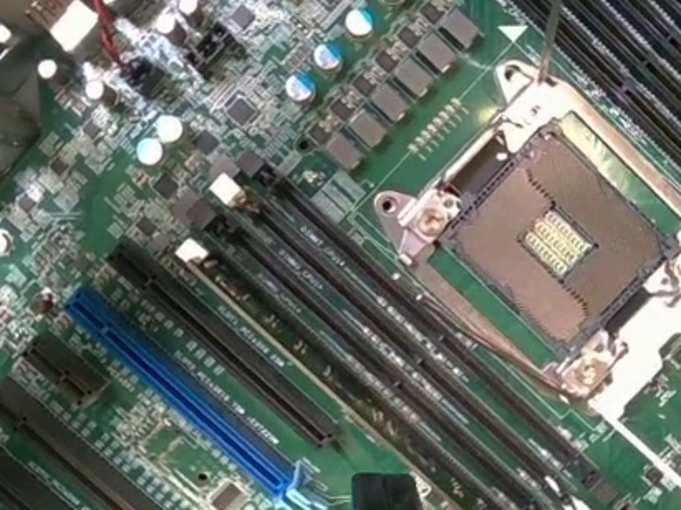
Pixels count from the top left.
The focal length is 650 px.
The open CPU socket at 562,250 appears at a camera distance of 0.21 m.
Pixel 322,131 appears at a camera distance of 0.21 m.
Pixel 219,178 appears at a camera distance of 0.19 m.
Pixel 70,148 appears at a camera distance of 0.21 m.
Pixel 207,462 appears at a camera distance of 0.22 m.
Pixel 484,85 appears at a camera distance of 0.21 m.
